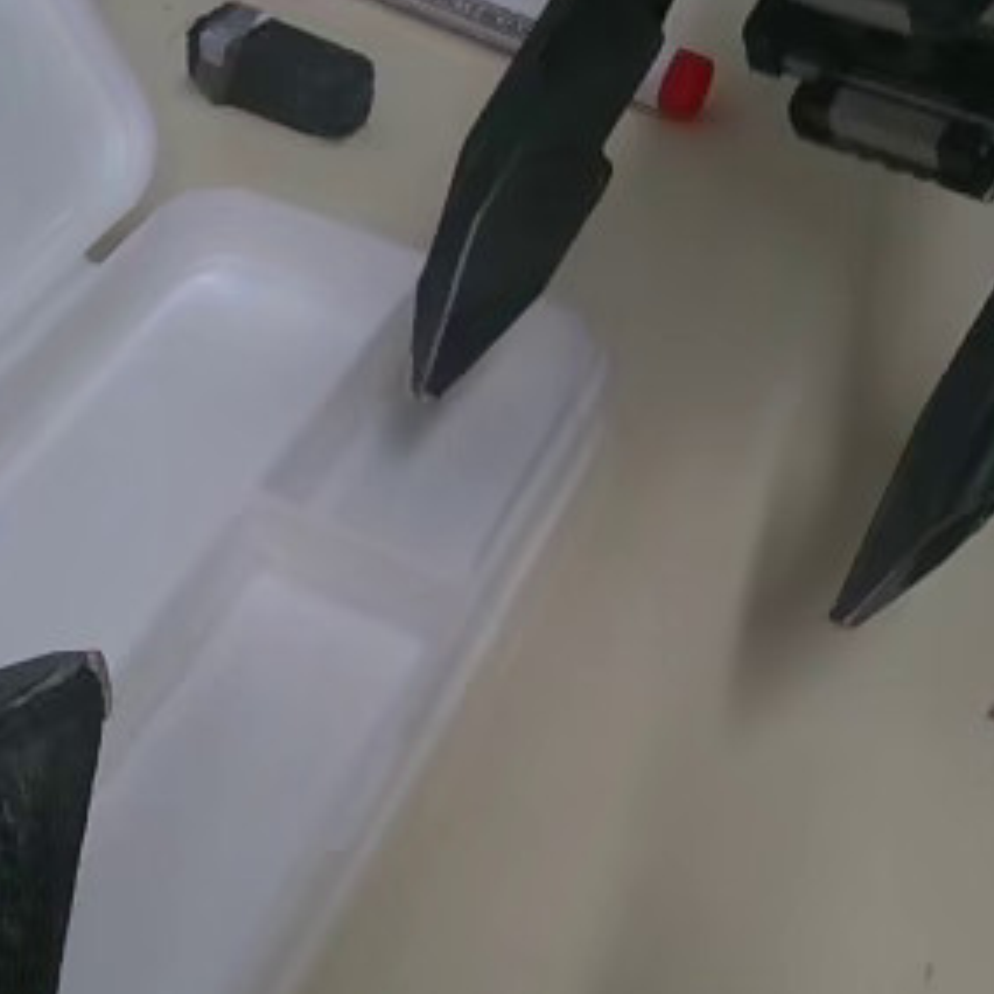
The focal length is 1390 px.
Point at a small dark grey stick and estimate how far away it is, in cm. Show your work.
Pixel: (285, 68)
Edges: (188, 40), (374, 102)
Size in the image = √((374 - 188)² + (102 - 40)²) = 196 px
True size ≈ 4.1 cm
Distance = focal length · true size / size in the image = 1390 · 4.1 / 196 = 29.1 cm
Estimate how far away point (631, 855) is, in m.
0.20
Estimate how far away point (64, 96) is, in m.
0.24
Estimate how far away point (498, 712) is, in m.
0.21
